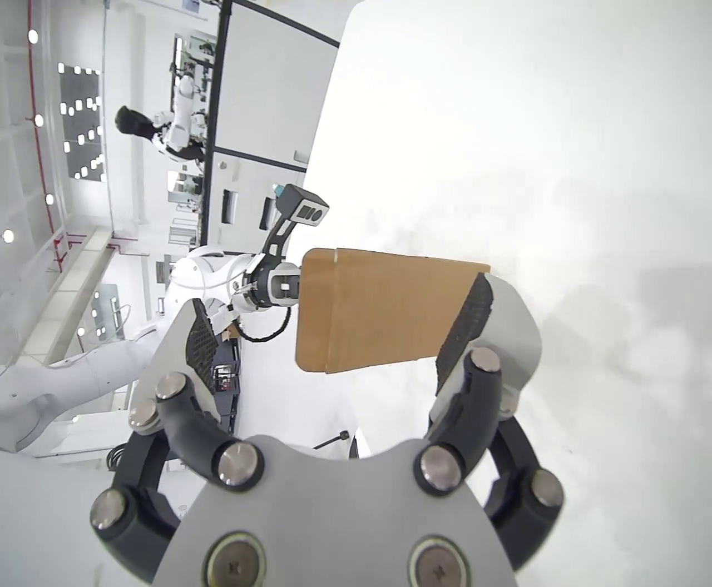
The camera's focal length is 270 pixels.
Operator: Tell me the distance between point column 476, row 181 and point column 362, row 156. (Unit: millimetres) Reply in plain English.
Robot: roughly 232 mm
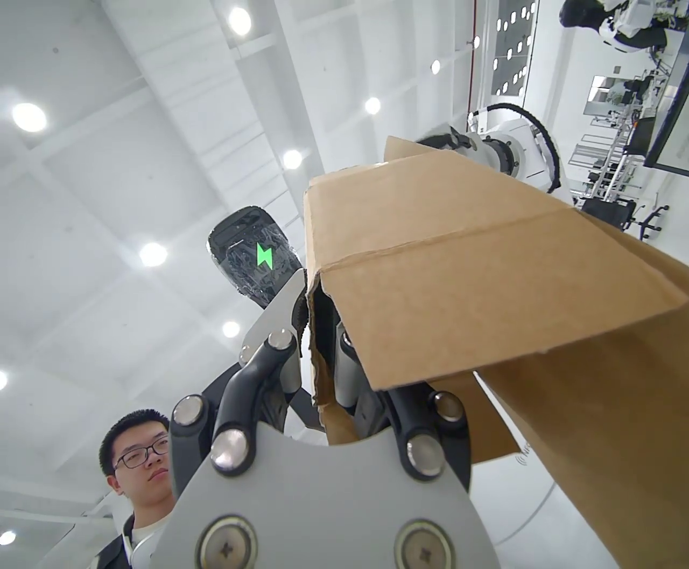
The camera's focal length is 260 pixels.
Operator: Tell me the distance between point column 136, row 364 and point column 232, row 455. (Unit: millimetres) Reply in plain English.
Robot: roughly 4666 mm
